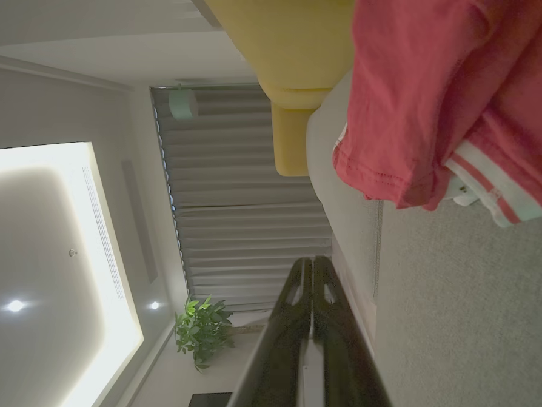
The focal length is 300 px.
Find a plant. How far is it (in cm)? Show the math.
Position in the image: (202, 325)
Edges: (177, 350), (225, 311)
Span in the image = √((225 - 177)² + (350 - 311)²) = 62 px
Physical span ≈ 70.1 cm
Depth = focal length × physical span / span in the image = 300 × 70.1 / 62 = 339.2 cm
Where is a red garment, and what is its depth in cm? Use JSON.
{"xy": [480, 94], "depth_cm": 12.9}
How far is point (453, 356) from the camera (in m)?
0.21
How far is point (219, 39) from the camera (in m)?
1.65
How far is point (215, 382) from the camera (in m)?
3.15
